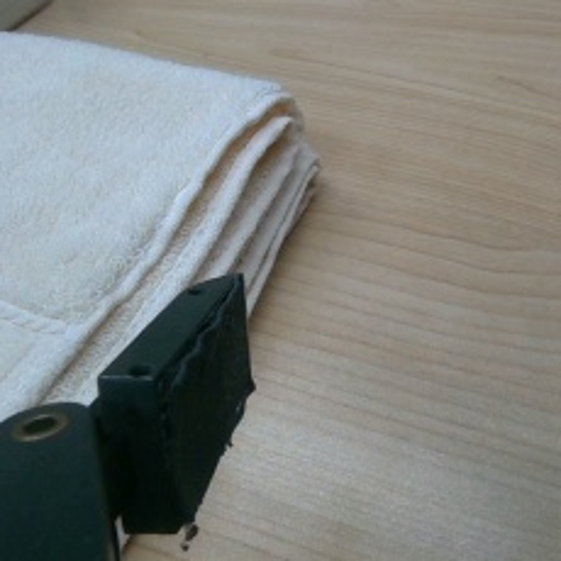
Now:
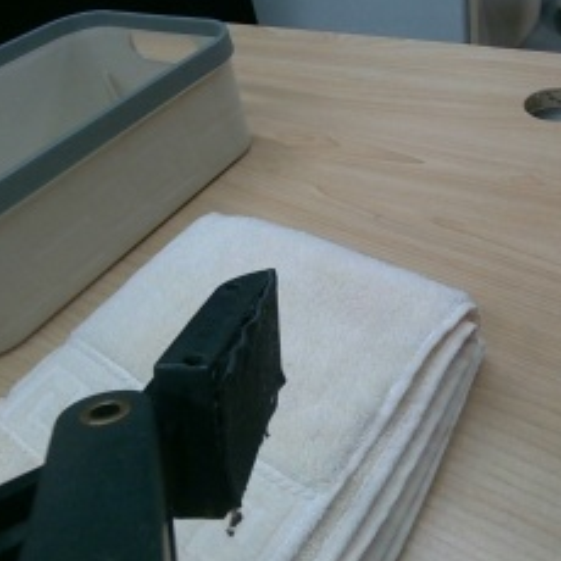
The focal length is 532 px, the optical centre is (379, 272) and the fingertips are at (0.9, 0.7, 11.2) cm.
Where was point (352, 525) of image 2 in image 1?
[120, 356]
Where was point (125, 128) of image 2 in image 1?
out of view
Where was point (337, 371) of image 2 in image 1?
[110, 186]
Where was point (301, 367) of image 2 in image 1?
[61, 184]
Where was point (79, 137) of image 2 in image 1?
out of view
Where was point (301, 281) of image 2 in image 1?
[67, 90]
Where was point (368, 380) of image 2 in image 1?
[150, 190]
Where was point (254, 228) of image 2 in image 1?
[10, 38]
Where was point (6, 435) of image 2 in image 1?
out of view
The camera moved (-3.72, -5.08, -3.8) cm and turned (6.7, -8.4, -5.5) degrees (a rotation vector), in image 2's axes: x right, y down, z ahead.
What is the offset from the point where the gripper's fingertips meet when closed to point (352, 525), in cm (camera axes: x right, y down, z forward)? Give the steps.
Same point in image 1: (120, 356)
Lens distortion: small
With the camera's turn undone = (120, 356) rotated by (-6.7, 8.4, 5.5) degrees = (197, 393)
Parallax in x = 197 - 352 = -155 px
Pixels from centre = 197 - 379 = -182 px
Depth = (focal length × move right - pixels from centre × move ahead) / parallax = (532 × (-3.72) - (-182) × (-3.8)) / (-155) = (-1979.04 - 691.6) / (-155) = -2670.64 / (-155) = 17.2 cm
Right of the camera = (x - centre x) × depth / focal length = (352 - 379) × 17.2 / 532 = -0.9 cm
Down from the camera = (y - centre y) × depth / focal length = (525 - 272) × 17.2 / 532 = 8.2 cm
Offset = (right, down, depth) - fingertips = (-0.9, 8.2, 17.2) - (0.9, 0.7, 11.2) = (-1.8, 7.5, 6.0) cm
Would the fingertips close on that exact spot? no
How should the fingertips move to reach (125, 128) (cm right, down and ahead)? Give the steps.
Same point in image 1: out of view, so can't triangulate
Estimated depth ≈ 30.4 cm
Right of the camera = (x - centre x) × depth / focal length = (125 - 379) × 30.4 / 532 = -14.5 cm
Down from the camera = (y - centre y) × depth / focal length = (128 - 272) × 30.4 / 532 = -8.2 cm
Offset = (right, down, depth) - fingertips = (-14.5, -8.2, 30.4) - (0.9, 0.7, 11.2) = (-15.4, -8.9, 19.2) cm
Would the fingertips close on that exact spot? no
